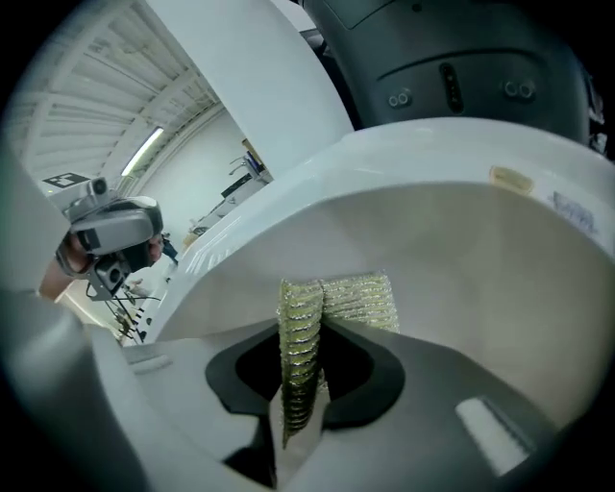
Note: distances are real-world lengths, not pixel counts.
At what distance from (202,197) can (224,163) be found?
0.953m

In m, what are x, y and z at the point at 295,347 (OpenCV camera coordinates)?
(-0.008, 0.064, 0.079)

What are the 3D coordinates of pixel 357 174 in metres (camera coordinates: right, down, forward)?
(0.066, -0.094, 0.178)

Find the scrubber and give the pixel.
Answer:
(351, 298)

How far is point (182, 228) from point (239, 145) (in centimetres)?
251.1

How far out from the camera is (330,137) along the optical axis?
302mm

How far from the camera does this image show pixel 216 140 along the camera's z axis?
2.426 meters

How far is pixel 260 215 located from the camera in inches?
9.96

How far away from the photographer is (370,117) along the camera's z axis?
28.4 cm

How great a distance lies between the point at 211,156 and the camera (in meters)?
2.550

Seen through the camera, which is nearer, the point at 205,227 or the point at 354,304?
the point at 354,304

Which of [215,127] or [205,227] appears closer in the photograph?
[205,227]

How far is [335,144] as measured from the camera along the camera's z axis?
0.284m

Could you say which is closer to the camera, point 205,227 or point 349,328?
point 349,328

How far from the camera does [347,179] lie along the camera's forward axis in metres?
0.195

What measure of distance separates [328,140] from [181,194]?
13.033 feet

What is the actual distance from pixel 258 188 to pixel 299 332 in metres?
0.608

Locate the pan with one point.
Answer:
(462, 251)

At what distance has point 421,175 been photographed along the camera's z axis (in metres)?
0.104
